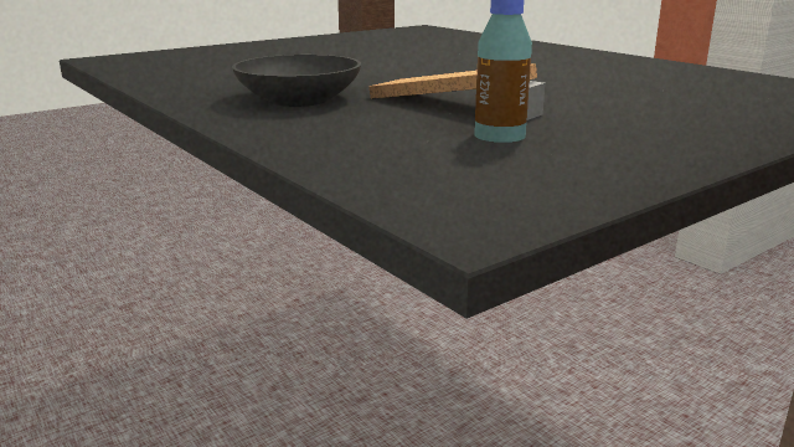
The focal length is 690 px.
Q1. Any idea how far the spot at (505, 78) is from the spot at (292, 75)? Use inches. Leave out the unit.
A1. 13.2

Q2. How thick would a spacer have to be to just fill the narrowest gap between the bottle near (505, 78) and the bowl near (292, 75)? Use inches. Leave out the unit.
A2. 6.7

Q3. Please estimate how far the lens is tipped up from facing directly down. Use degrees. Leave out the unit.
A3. 68

